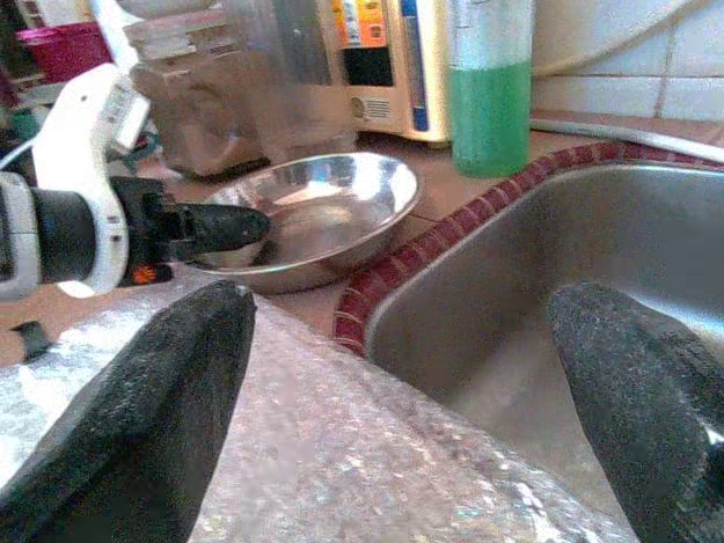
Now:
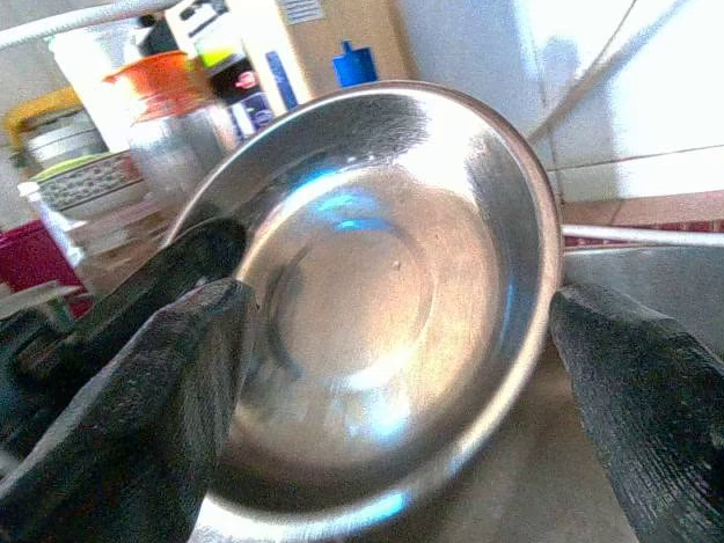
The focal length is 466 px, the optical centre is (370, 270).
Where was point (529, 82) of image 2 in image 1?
out of view
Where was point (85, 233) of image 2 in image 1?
[142, 32]
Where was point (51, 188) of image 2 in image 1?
out of view
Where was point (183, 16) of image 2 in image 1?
out of view
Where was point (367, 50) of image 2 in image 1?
out of view
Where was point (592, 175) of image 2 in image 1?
[704, 89]
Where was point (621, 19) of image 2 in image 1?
out of view
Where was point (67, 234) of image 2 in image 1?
[124, 30]
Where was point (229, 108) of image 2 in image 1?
out of view
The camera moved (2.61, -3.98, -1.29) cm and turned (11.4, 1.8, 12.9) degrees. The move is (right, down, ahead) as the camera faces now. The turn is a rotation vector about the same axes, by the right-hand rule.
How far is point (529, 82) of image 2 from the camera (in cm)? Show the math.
Same point in image 1: out of view, so can't triangulate
Depth by eye: about 42.9 cm
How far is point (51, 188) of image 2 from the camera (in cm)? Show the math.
Same point in image 1: out of view, so can't triangulate
Depth by eye: about 42.0 cm
